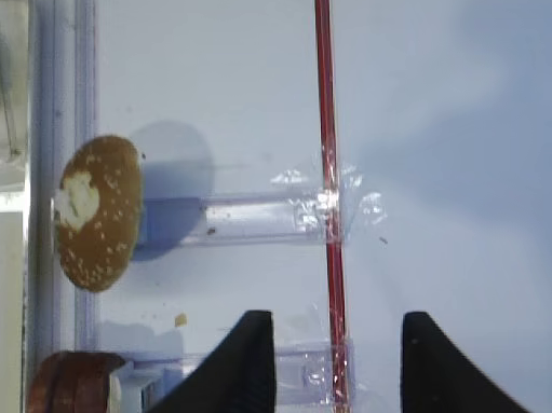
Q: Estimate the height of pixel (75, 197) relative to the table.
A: 7.5 cm.
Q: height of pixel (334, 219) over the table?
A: 0.0 cm.
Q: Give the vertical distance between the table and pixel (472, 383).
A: 27.1 cm.
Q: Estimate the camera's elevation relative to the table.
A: 35.8 cm.
